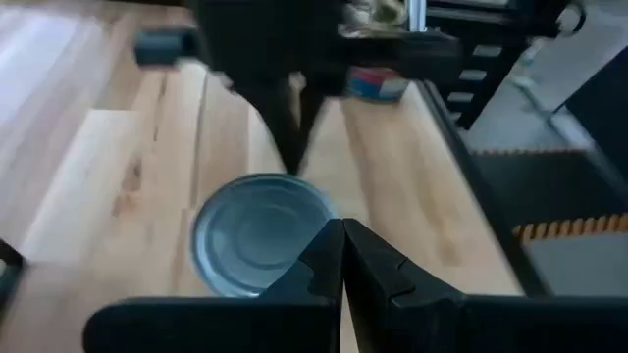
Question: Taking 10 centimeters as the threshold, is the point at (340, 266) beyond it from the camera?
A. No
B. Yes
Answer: A

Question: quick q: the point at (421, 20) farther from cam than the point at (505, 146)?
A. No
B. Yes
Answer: A

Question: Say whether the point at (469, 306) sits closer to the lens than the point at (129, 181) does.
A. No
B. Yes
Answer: B

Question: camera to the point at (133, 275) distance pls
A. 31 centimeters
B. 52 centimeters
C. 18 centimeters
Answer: C

